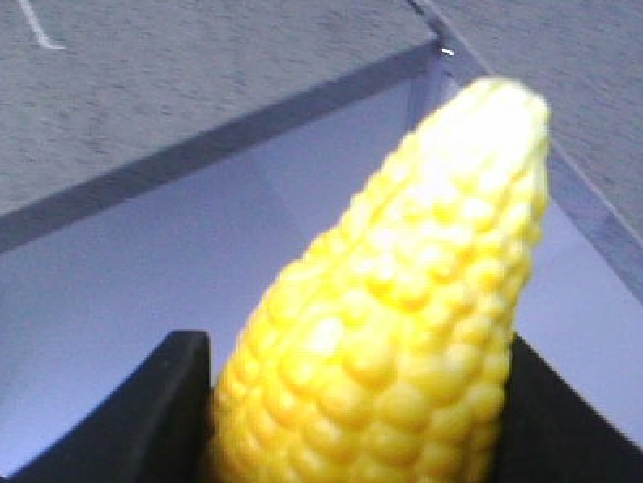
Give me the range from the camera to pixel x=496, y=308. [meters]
0.101 meters

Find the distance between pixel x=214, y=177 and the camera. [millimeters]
574 millimeters

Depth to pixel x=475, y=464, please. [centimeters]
8.9 centimeters

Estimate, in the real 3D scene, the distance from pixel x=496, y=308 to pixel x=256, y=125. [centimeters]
44.5 centimeters

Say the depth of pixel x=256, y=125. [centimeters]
53.3 centimeters

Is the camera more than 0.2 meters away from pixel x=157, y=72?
yes

